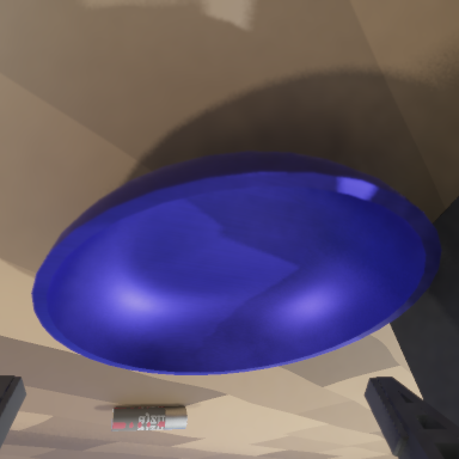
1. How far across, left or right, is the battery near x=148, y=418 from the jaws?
left 3.1 centimetres
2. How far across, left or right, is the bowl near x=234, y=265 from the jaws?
right 1.2 centimetres
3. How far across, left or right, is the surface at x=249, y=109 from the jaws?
right 1.1 centimetres
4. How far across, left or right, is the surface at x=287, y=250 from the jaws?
right 2.7 centimetres
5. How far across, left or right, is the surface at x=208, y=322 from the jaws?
right 0.5 centimetres
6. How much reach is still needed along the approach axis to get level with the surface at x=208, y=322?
about 3.6 centimetres
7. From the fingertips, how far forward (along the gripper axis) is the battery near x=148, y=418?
about 9.3 centimetres
